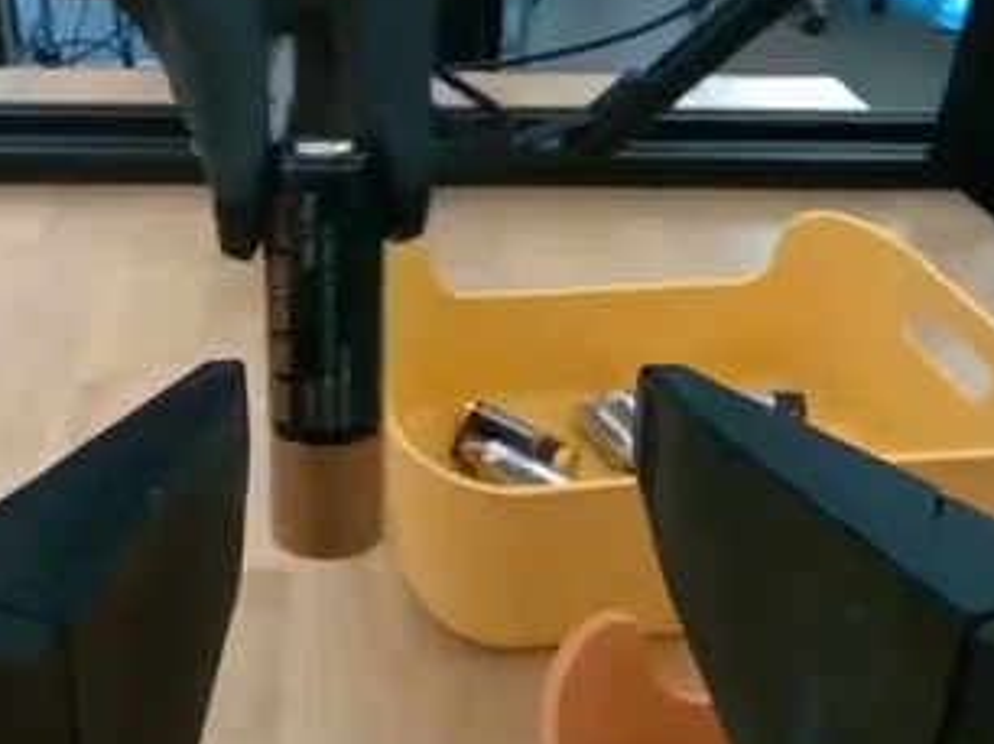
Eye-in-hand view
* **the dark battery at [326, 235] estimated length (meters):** 0.03
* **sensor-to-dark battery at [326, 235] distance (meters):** 0.12
